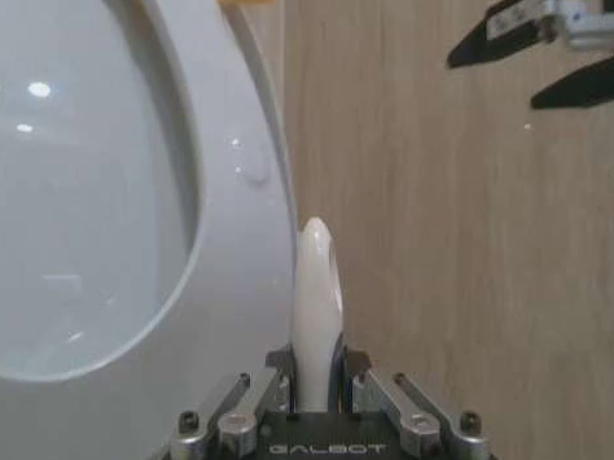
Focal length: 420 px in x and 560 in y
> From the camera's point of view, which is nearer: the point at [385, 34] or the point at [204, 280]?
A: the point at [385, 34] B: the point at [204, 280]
B
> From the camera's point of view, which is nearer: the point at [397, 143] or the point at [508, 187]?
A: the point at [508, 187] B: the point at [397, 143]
A
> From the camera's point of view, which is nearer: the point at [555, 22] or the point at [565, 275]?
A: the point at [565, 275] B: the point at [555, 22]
B
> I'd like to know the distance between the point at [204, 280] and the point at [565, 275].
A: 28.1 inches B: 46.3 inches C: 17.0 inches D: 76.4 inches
C
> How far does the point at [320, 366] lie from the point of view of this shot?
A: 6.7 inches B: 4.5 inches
A
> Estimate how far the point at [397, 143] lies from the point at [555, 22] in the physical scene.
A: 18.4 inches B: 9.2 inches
A
